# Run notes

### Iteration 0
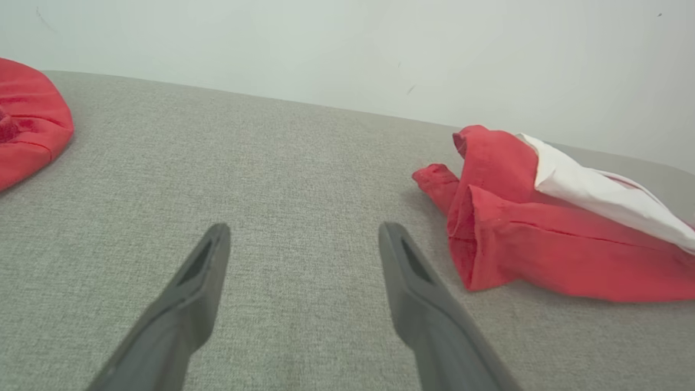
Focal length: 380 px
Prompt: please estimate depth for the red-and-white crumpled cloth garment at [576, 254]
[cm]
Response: Roughly 23.9 cm


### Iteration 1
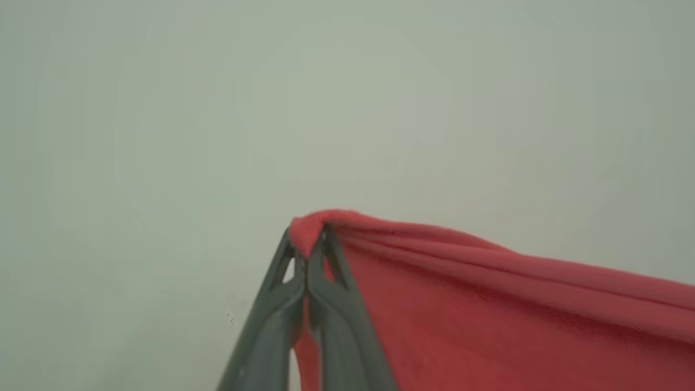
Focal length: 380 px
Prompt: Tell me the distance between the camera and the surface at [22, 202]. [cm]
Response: Roughly 18.7 cm

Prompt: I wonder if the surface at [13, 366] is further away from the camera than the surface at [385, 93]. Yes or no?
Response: No

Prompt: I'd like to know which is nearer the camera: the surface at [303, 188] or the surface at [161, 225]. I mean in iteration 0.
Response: The surface at [161, 225]

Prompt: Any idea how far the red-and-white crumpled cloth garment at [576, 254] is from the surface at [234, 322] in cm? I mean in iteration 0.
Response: Roughly 20.6 cm

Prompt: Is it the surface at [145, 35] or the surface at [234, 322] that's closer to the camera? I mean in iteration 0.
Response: The surface at [234, 322]

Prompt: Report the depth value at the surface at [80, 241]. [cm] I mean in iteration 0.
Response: Roughly 19.5 cm

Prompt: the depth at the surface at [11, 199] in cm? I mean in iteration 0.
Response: Roughly 20.5 cm

